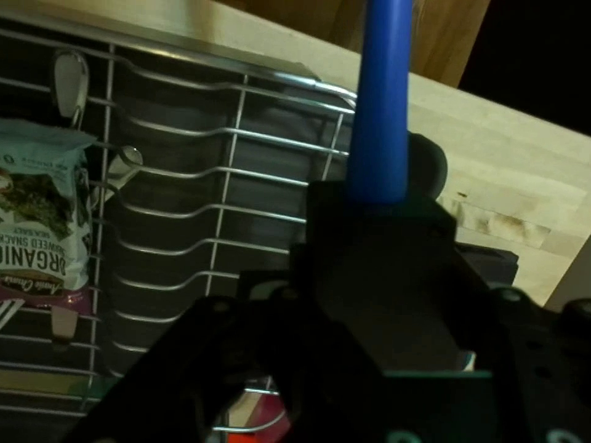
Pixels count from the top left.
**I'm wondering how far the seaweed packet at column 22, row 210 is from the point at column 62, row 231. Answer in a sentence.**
The point at column 62, row 231 and the seaweed packet at column 22, row 210 sit about 3.0 centimeters from each other.

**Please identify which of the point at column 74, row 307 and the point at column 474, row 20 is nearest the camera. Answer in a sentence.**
Between the point at column 474, row 20 and the point at column 74, row 307, the nearer to the camera turns out to be the point at column 74, row 307.

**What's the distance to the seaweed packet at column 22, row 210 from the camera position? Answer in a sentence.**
The seaweed packet at column 22, row 210 lies at roughly 29.2 centimeters from the camera.

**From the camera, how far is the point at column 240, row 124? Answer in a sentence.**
The picture puts the point at column 240, row 124 at a depth of 33.6 centimeters.

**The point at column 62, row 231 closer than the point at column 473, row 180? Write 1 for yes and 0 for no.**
1

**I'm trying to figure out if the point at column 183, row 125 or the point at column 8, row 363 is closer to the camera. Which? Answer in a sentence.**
Between the point at column 183, row 125 and the point at column 8, row 363, the one that comes first in depth is the point at column 183, row 125.

